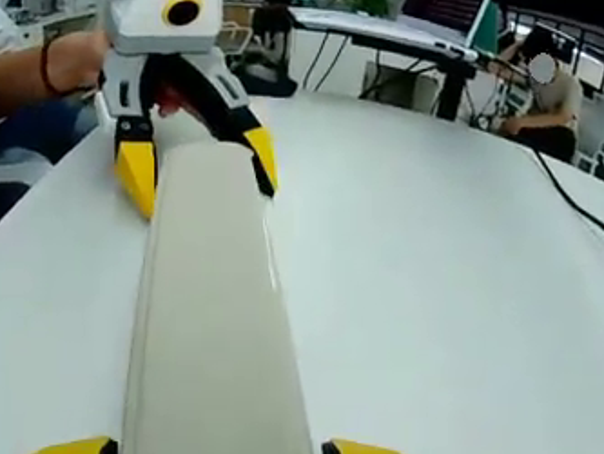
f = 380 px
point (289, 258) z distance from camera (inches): 8.6
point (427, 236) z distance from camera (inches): 10.5
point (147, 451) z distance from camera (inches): 3.3
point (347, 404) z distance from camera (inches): 5.8
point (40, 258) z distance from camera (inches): 7.0
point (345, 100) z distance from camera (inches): 21.2
